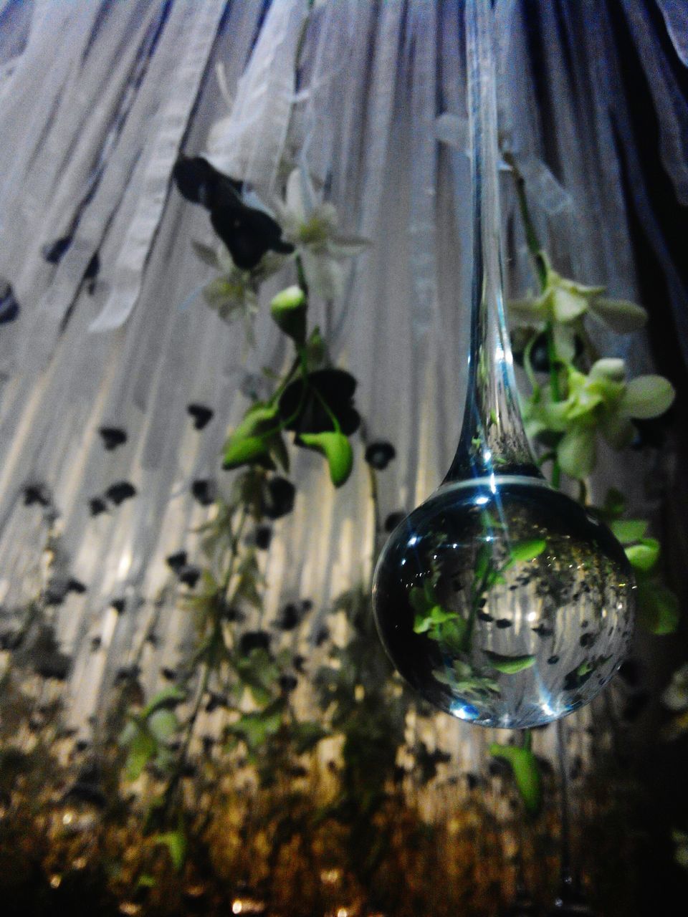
Q1. Depth estimate for the white petal @ (x=647, y=397), please. Give it in inches. Roughly is fine. Leave out the unit.
A1. 16

Q2. How far back from the glass sphere @ (x=504, y=602) is the artificial flower @ (x=596, y=411) along the optical axis, in inches? Roughly is fine. Leave out the unit.
A2. 7

Q3. In this picture, how far from the camera is point (x=293, y=1), in inches? Roughly is fine. Leave out the unit.
A3. 19

